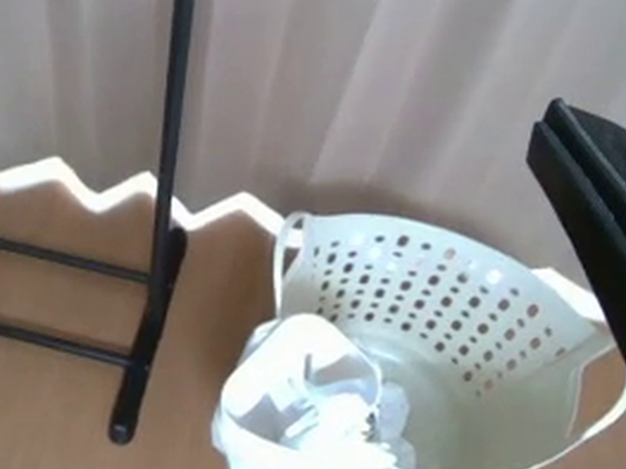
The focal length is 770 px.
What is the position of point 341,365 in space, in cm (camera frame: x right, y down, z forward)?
(3.1, 15.9, 97.9)

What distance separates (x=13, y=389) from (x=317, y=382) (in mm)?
541

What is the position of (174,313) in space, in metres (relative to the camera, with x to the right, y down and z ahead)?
(-0.246, 0.137, 1.355)

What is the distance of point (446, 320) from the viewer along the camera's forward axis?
1296mm

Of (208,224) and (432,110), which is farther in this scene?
(208,224)

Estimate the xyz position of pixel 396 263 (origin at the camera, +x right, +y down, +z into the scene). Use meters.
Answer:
(0.124, 0.041, 1.226)

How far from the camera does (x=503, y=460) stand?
1.116 metres

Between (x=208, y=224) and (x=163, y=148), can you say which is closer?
(x=163, y=148)

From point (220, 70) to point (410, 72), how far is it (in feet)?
0.932

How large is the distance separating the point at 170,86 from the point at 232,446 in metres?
0.437

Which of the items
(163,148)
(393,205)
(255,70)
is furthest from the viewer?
(393,205)

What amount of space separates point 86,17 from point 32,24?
0.123 metres

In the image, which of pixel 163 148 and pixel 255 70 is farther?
pixel 255 70

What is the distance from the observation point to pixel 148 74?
1.241 meters

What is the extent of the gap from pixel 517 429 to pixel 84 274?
0.744 meters

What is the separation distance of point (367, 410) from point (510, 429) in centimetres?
33.8

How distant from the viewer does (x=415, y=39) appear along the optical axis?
3.568 ft

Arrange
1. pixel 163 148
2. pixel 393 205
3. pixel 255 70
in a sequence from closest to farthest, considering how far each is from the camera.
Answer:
pixel 163 148
pixel 255 70
pixel 393 205

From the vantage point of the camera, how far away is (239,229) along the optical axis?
1494mm

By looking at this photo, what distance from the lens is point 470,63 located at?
43.73 inches

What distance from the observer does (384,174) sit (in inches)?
52.15

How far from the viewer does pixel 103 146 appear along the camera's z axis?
1333 mm

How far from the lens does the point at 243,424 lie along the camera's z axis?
96.1 centimetres
